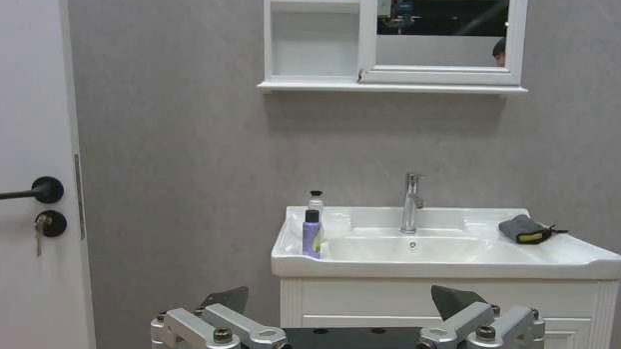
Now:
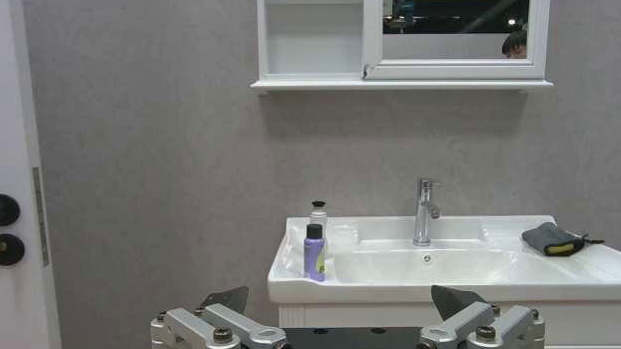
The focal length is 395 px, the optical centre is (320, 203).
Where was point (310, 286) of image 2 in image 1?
[309, 262]
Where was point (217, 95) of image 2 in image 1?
[225, 93]
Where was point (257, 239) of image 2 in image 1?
[259, 225]
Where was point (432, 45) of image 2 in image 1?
[421, 52]
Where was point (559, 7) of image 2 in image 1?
[536, 21]
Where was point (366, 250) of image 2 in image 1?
[358, 236]
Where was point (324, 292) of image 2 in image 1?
[321, 268]
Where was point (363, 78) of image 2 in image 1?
[358, 81]
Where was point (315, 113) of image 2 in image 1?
[315, 111]
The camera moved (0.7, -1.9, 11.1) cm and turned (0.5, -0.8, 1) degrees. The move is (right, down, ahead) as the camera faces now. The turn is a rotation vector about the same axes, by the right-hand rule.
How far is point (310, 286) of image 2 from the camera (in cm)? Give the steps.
Match in image 1: (309, 262)
Lens distortion: small
With the camera's turn undone = (309, 262) rotated by (-0.5, 0.8, -1) degrees = (316, 266)
Disparity in y = 266 - 286 = -20 px
Pixels from centre = 266 - 203 = 63 px
Depth = (focal length × move down - pixels from centre × move ahead) / disparity = (395 × (-1.9) - 63 × 11.1) / (-20) = (-750.5 - 699.3) / (-20) = -1449.8 / (-20) = 72.5 cm
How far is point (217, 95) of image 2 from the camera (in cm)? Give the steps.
Match in image 1: (225, 93)
Lens distortion: small
With the camera's turn undone = (225, 93) rotated by (-0.5, 0.8, -1) degrees = (229, 99)
Disparity in x = 229 - 217 = 12 px
Pixels from centre = 229 - 320 = -91 px
Depth = (focal length × move right - pixels from centre × move ahead) / disparity = (395 × 0.7 - (-91) × 11.1) / 12 = (276.5 - (-1010.1)) / 12 = 1286.6 / 12 = 107.2 cm
